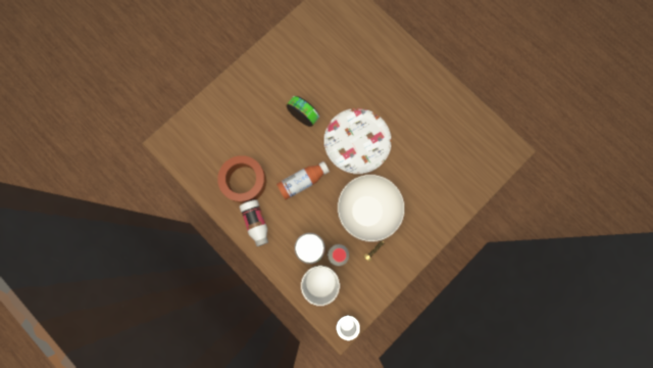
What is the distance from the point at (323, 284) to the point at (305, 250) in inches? 6
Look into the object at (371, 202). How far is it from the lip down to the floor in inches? 3
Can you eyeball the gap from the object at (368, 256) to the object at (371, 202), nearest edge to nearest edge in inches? 1
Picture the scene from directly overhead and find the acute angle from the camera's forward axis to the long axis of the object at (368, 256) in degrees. 43
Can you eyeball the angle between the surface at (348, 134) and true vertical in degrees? 90
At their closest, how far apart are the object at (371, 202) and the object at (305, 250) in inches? 2
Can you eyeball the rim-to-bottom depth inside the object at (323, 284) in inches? 4
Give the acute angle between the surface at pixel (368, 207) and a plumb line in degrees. 90
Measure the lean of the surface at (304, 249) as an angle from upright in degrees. 90
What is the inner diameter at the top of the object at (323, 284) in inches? 3
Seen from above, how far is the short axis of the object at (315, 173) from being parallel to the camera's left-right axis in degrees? 58
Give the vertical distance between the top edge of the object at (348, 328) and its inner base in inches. 2
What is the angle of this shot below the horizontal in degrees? 80
